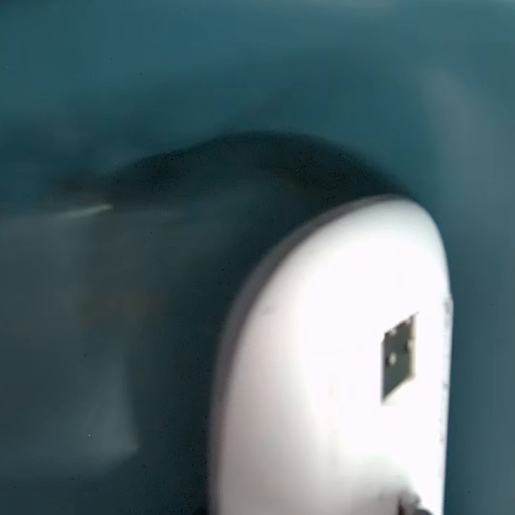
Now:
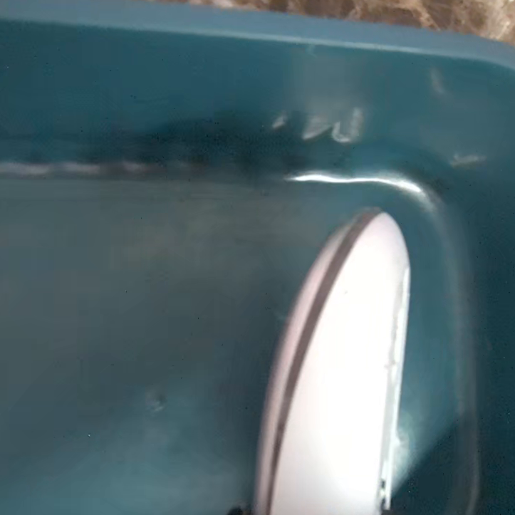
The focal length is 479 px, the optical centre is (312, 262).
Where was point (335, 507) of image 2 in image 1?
moved
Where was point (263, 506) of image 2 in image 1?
moved
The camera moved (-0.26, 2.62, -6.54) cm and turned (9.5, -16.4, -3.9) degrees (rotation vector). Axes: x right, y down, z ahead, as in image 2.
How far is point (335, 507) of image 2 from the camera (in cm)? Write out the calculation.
Match in image 1: it moved, so can't triangulate
Depth: about 7.8 cm
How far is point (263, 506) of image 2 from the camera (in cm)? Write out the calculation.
Match in image 1: it moved, so can't triangulate
Depth: about 7.8 cm
